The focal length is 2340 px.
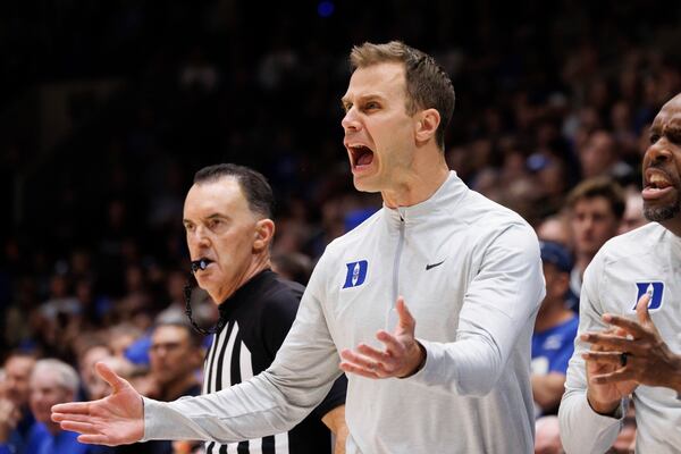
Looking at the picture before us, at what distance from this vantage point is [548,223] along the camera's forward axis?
1318cm

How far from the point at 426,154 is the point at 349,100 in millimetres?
277

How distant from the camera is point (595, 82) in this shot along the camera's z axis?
19.6m

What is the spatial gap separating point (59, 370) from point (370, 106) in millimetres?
7625

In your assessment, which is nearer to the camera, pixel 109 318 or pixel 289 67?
pixel 109 318

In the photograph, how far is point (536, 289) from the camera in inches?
244

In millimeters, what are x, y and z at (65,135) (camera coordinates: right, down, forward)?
(-3888, -1291, 33094)

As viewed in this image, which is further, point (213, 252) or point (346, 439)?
point (213, 252)

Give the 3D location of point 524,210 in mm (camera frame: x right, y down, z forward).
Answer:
(997, -89, 12664)

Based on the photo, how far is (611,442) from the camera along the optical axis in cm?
657

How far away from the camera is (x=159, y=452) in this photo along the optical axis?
12.5 metres

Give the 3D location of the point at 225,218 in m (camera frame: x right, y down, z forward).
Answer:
(-0.42, -0.03, 8.63)

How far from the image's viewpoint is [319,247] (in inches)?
754

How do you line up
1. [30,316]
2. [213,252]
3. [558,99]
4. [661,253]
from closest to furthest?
[661,253] < [213,252] < [558,99] < [30,316]

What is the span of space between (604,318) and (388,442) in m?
1.08

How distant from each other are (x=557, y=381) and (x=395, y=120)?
11.3 feet

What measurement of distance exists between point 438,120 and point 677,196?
76 cm

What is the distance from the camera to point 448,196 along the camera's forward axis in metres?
6.77

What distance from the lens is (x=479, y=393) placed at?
18.6 ft

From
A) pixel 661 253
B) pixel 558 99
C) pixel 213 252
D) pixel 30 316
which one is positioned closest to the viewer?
pixel 661 253

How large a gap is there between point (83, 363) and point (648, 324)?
11.8 meters

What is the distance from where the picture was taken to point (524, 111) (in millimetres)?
19922

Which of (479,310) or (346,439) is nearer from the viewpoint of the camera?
(479,310)
